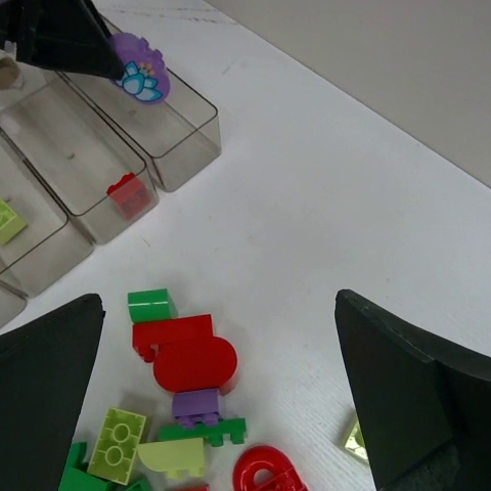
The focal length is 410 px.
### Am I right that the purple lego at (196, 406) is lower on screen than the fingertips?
yes

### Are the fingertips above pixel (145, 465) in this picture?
yes

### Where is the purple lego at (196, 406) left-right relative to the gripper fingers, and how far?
left 18 mm

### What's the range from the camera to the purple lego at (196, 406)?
269 mm

